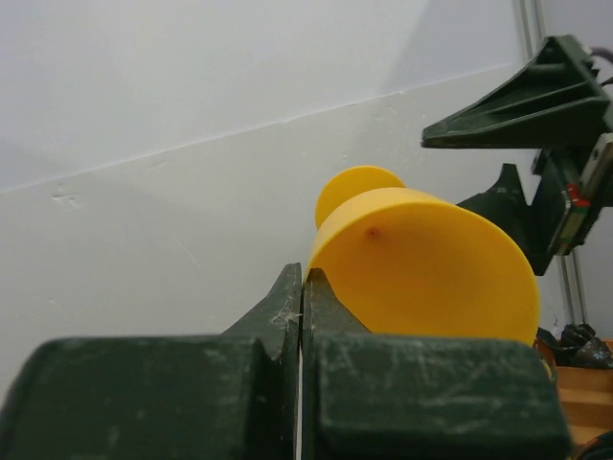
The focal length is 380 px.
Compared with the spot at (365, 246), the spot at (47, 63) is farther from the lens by 0.291 m.
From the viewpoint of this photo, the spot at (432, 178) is 0.669 m away.
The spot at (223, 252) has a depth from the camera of 0.557 m.
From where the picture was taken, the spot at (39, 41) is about 0.461 m away.
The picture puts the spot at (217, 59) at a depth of 0.534 m.
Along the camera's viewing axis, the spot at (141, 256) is 0.518 m out.
